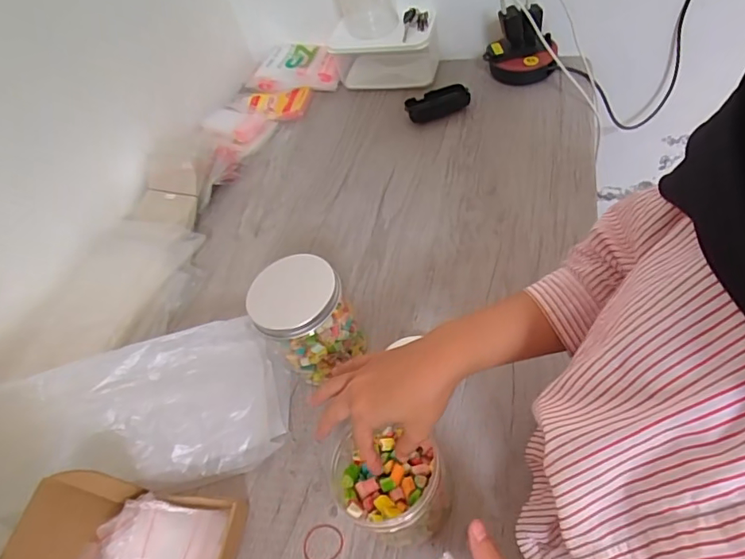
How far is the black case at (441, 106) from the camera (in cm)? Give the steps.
Edge pixels: (408, 115), (470, 92)
True size ≈ 11.4 cm
Size in pixels = √((470 − 408)² + (115 − 92)²) = 66 px
Focal length ≈ 480 px
Distance from the camera = focal length × true size ÷ size in pixels = 480 × 11.4 ÷ 66 = 82.9 cm
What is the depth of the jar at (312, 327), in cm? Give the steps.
Edge pixels: (272, 263), (341, 363)
True size ≈ 12.9 cm
Size in pixels = √((341 − 272)² + (363 − 263)²) = 121 px
Distance from the camera = focal length × true size ÷ size in pixels = 480 × 12.9 ÷ 121 = 51.2 cm
